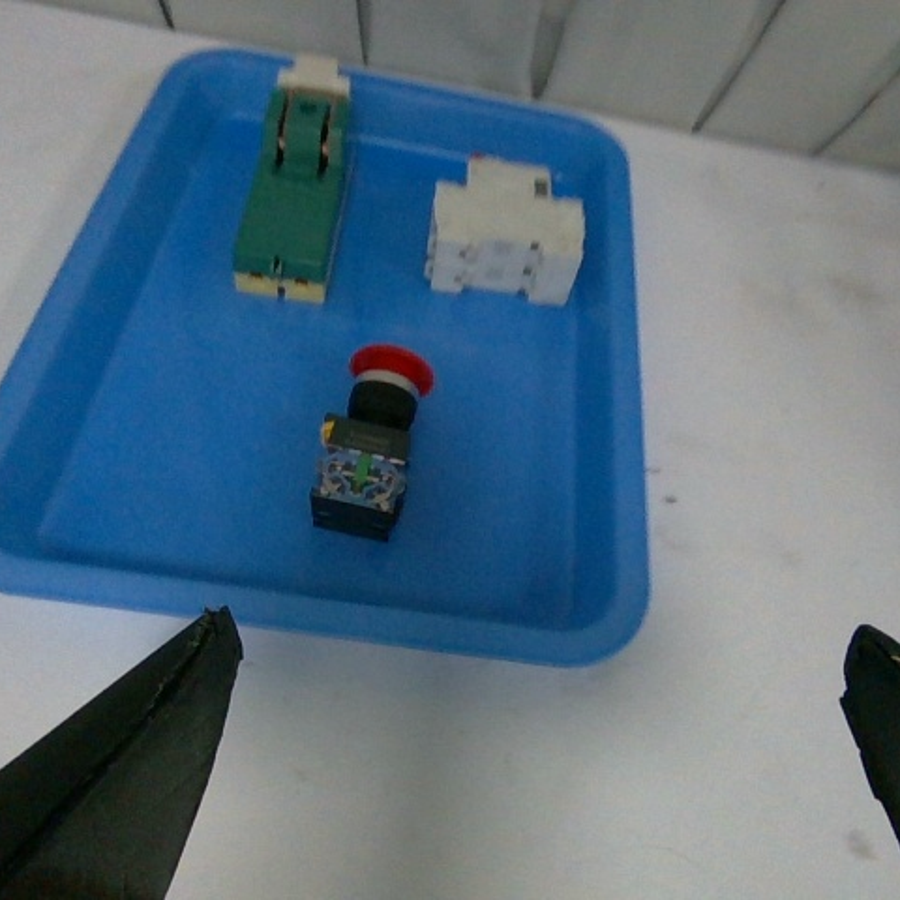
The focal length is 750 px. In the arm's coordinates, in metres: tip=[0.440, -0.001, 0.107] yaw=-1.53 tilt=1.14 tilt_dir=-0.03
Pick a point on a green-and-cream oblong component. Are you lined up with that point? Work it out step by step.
Green-and-cream oblong component: at (297, 197)
Spot straight below the gripper: (395, 839)
Error right in the picture ≈ -0.070 m
Error up in the picture ≈ 0.279 m
Picture right, in the arm's axes = (cos(yaw), sin(yaw)) = (cos(-1.53), sin(-1.53)) = (0.041, -0.999)
Picture up, in the arm's axes = (-sin(yaw), cos(yaw)) = (0.999, 0.041)
Move = error right × picture right + error up × picture up = -0.070 × (0.041, -0.999) + 0.279 × (0.999, 0.041) = (0.276, 0.081) m
New position = tip + move = (0.440, -0.001) + (0.276, 0.081) = (0.716, 0.080) m
Length of the move = √(0.276² + 0.081²) = 0.288 m
Lined up (within 0.02 m)? 0.288 ≥ 0.02, so no
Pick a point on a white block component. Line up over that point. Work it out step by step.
White block component: at (505, 233)
Spot straight below the gripper: (395, 839)
Error right in the picture ≈ 0.034 m
Error up in the picture ≈ 0.262 m
Picture right, in the arm's axes = (cos(yaw), sin(yaw)) = (cos(-1.53), sin(-1.53)) = (0.041, -0.999)
Picture up, in the arm's axes = (-sin(yaw), cos(yaw)) = (0.999, 0.041)
Move = error right × picture right + error up × picture up = 0.034 × (0.041, -0.999) + 0.262 × (0.999, 0.041) = (0.263, -0.023) m
New position = tip + move = (0.440, -0.001) + (0.263, -0.023) = (0.703, -0.024) m
Length of the move = √(0.263² + (-0.023)²) = 0.264 m
Lined up before the move (within 0.02 m)? 0.264 ≥ 0.02, so no
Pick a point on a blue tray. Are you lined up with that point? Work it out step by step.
Blue tray: at (90, 375)
Spot straight below the gripper: (395, 839)
Error right in the picture ≈ -0.144 m
Error up in the picture ≈ 0.174 m
Picture right, in the arm's axes = (cos(yaw), sin(yaw)) = (cos(-1.53), sin(-1.53)) = (0.041, -0.999)
Picture up, in the arm's axes = (-sin(yaw), cos(yaw)) = (0.999, 0.041)
Move = error right × picture right + error up × picture up = -0.144 × (0.041, -0.999) + 0.174 × (0.999, 0.041) = (0.168, 0.151) m
New position = tip + move = (0.440, -0.001) + (0.168, 0.151) = (0.608, 0.150) m
Length of the move = √(0.168² + 0.151²) = 0.226 m
Lined up (within 0.02 m)? 0.226 ≥ 0.02, so no
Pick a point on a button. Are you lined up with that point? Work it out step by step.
Button: at (366, 449)
Spot straight below the gripper: (395, 839)
Error right in the picture ≈ -0.023 m
Error up in the picture ≈ 0.134 m
Picture right, in the arm's axes = (cos(yaw), sin(yaw)) = (cos(-1.53), sin(-1.53)) = (0.041, -0.999)
Picture up, in the arm's axes = (-sin(yaw), cos(yaw)) = (0.999, 0.041)
Move = error right × picture right + error up × picture up = -0.023 × (0.041, -0.999) + 0.134 × (0.999, 0.041) = (0.133, 0.028) m
New position = tip + move = (0.440, -0.001) + (0.133, 0.028) = (0.573, 0.027) m
Length of the move = √(0.133² + 0.028²) = 0.136 m
Lined up (within 0.02 m)? 0.136 ≥ 0.02, so no
